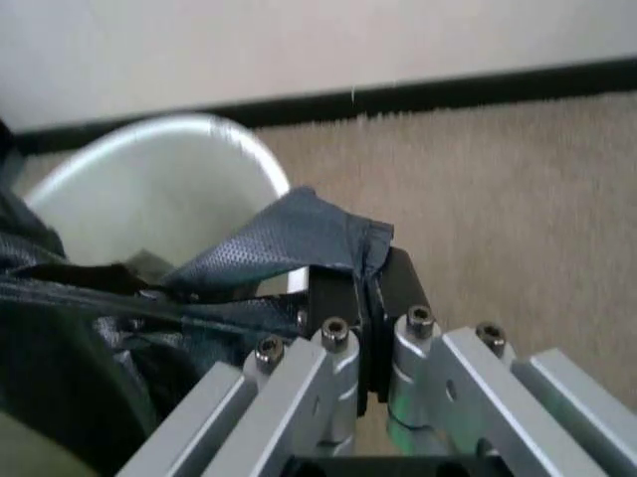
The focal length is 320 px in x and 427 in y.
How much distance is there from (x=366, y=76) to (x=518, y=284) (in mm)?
367

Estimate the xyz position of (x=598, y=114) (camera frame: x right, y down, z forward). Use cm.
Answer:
(49.6, -16.5, 55.8)

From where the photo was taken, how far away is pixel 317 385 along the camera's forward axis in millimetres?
74

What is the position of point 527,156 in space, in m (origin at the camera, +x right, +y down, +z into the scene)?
(0.358, -0.107, 0.542)

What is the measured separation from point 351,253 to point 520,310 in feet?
1.367

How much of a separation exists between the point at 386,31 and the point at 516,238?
0.325 m

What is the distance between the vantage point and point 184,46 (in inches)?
22.79

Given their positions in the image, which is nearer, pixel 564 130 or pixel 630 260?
pixel 630 260

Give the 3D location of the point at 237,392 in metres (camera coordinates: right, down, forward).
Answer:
(-0.018, 0.026, 0.073)

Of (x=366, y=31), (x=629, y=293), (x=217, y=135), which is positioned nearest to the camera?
(x=217, y=135)

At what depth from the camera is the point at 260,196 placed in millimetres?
262

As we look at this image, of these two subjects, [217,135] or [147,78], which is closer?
[217,135]

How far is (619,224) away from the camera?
18.23 inches

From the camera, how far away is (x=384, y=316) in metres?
0.096

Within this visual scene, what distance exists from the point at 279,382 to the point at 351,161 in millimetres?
551

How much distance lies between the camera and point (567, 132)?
0.551m

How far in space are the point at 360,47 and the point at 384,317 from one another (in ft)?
1.787

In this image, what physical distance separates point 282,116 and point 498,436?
0.641 metres

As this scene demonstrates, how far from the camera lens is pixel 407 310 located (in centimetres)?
9.8

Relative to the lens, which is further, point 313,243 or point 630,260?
point 630,260

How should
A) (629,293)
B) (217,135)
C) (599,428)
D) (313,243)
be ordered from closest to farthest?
(599,428) → (313,243) → (217,135) → (629,293)

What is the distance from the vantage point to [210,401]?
70mm

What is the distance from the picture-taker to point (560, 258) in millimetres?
453
